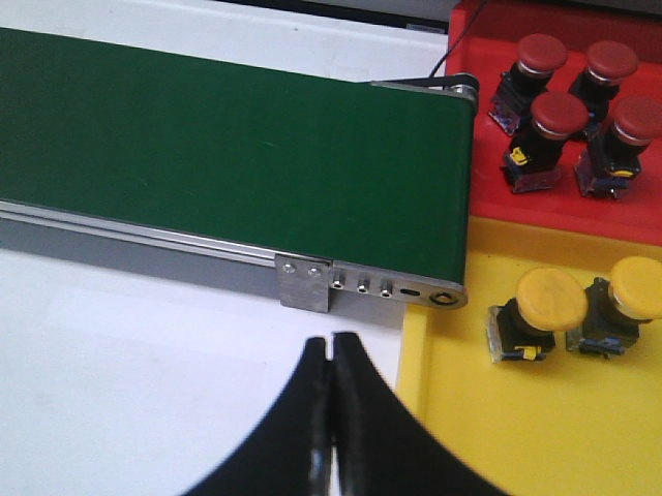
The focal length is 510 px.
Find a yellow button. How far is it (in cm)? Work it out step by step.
Location: (552, 304)
Edge pixels: (516, 299), (587, 299)
Apparent size = 587 − 516 = 71 px
Actual size ≈ 3.7 cm
Depth = focal length × actual size ÷ apparent size = 510 × 3.7 ÷ 71 = 26.6 cm
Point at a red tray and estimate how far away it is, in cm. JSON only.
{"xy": [486, 52], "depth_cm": 49.9}
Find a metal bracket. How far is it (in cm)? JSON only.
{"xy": [302, 276], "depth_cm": 31.1}
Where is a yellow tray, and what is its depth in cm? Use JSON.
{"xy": [566, 424], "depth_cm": 31.6}
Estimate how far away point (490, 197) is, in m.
0.405
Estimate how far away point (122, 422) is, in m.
0.313
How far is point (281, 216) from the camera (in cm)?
31.1
